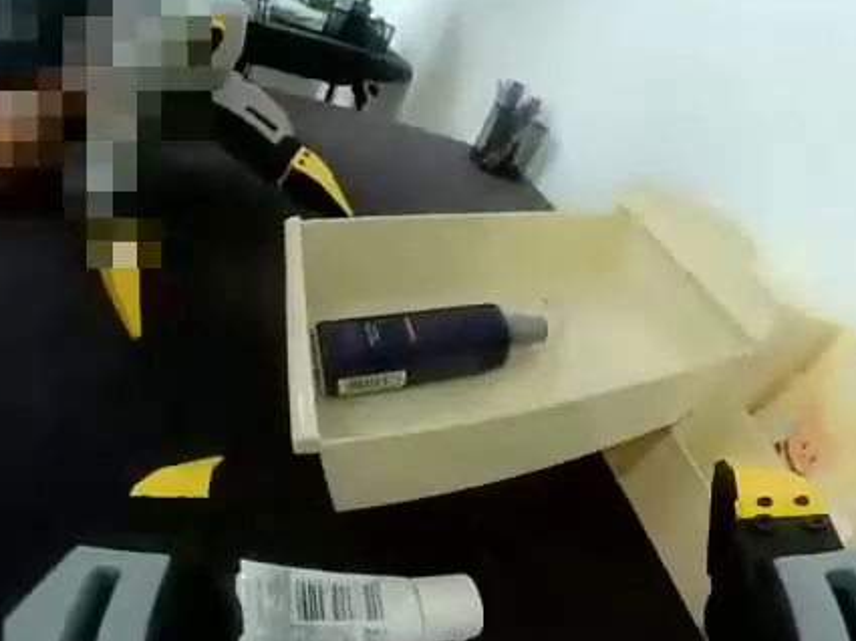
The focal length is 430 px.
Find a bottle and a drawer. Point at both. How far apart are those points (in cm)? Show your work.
Bottle: pixel (423, 343), depth: about 18.5 cm
Drawer: pixel (444, 454), depth: about 13.4 cm
Difference in the image plane: about 3.2 cm
Depth difference = 18.5 - 13.4 = 5.1 cm
Total distance = sqrt(difference in the image plane^2 + depth difference^2) = sqrt(3.2^2 + 5.1^2) = 6.0 cm
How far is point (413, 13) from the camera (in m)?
1.301
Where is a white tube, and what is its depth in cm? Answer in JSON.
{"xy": [359, 607], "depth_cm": 10.5}
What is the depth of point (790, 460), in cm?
21.8
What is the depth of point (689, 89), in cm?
44.3
